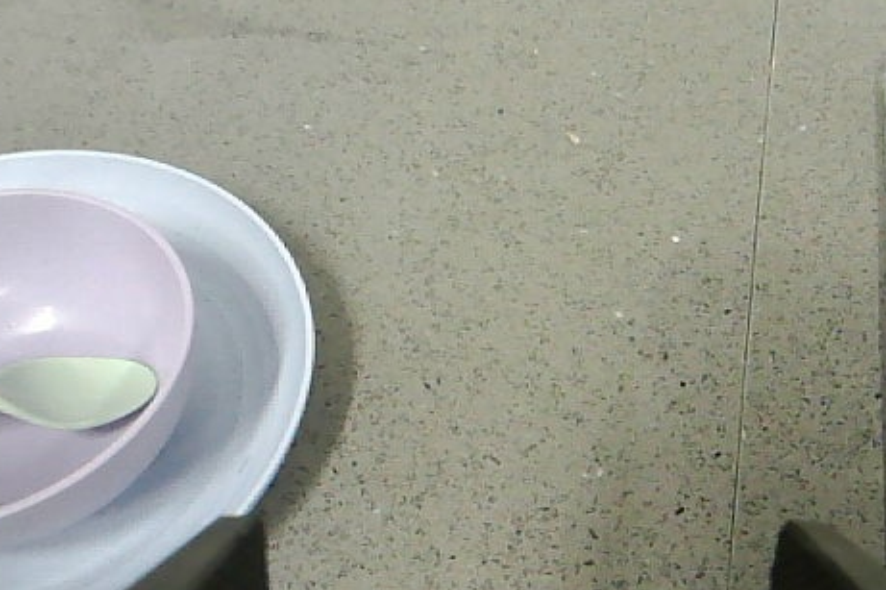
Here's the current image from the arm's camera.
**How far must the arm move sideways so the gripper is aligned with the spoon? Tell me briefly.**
Roughly 16.7 centimetres to the left.

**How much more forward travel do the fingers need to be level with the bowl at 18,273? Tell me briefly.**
About 24.9 centimetres, forward only.

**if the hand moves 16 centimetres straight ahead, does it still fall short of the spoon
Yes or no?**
yes

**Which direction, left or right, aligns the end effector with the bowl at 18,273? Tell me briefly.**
The bowl at 18,273? left.

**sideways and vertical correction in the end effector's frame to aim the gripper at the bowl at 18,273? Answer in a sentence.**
Shift 18.9 centimetres to the left and 3.4 centimetres down.

